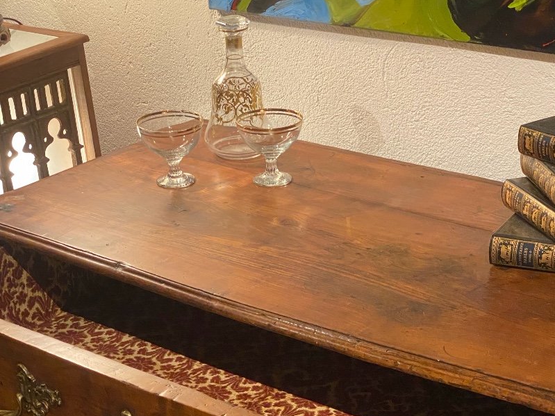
In reality, the coupe glass near (x=171, y=142) is 9 cm wide.
The physical length of the glass decanter comes to roughly 24 cm.
Looking through the camera, the coupe glass near (x=171, y=142) is about 249 cm away.
Seen from the camera, the glass decanter lies at a depth of 261 cm.
Looking through the camera, the gilt decorated book spine near (x=538, y=214) is about 213 cm away.
